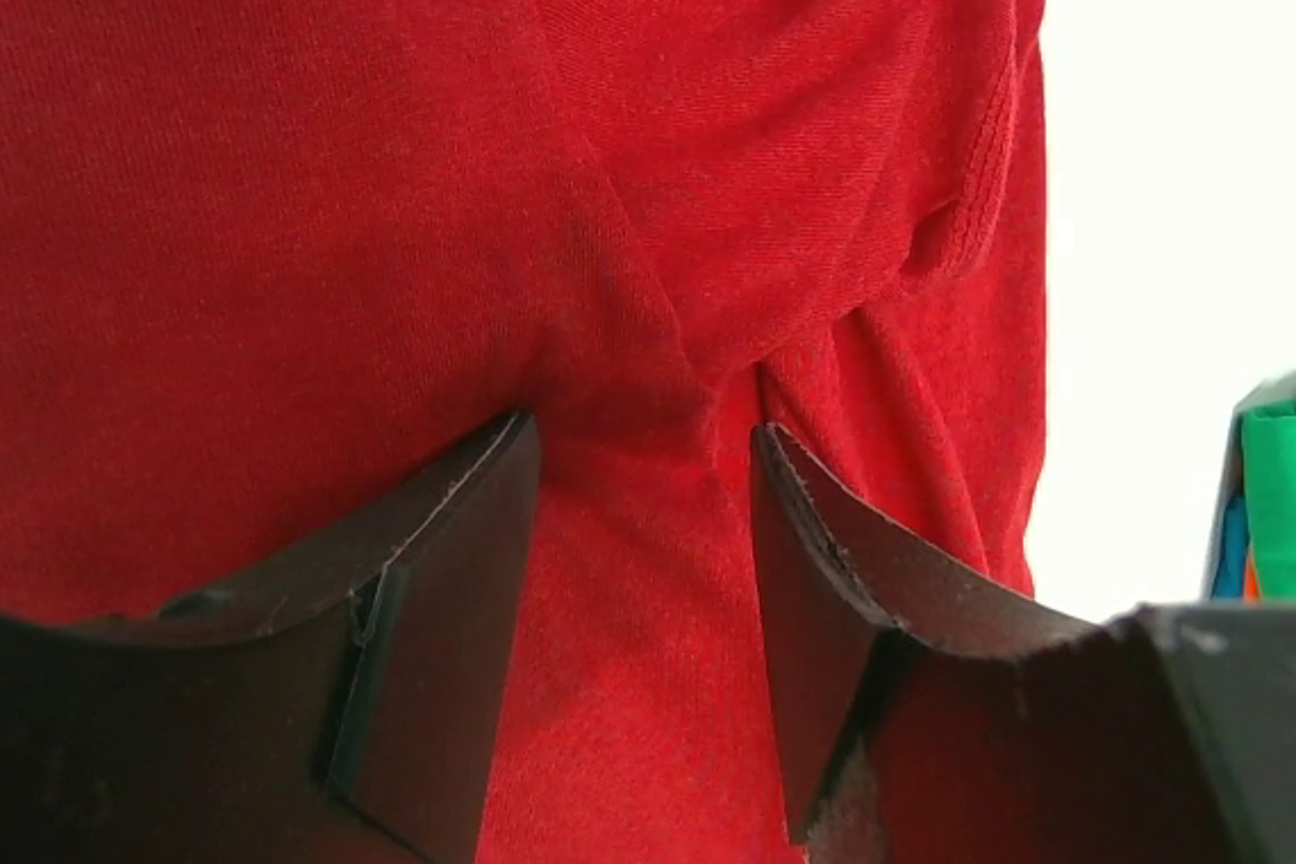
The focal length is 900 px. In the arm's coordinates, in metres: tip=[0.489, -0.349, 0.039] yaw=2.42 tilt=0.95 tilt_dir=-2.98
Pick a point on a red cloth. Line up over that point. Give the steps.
Red cloth: at (630, 305)
Where the gripper would land: (629, 427)
Offset right in the picture: about -0.005 m
Offset up in the picture: about 0.022 m
Picture right, in the arm's axes = (cos(yaw), sin(yaw)) = (cos(2.42), sin(2.42)) = (-0.751, 0.661)
Picture up, in the arm's axes = (-sin(yaw), cos(yaw)) = (-0.661, -0.751)
Move = offset right * picture right + offset up * picture up = -0.005 * (-0.751, 0.661) + 0.022 * (-0.661, -0.751) = (-0.011, -0.020) m
New position = tip + move = (0.489, -0.349) + (-0.011, -0.020) = (0.478, -0.369) m
Distance to move = sqrt((-0.011)^2 + (-0.020)^2) = 0.023 m
Lined up before moving (within 0.02 m)? 0.023 >= 0.02, so no
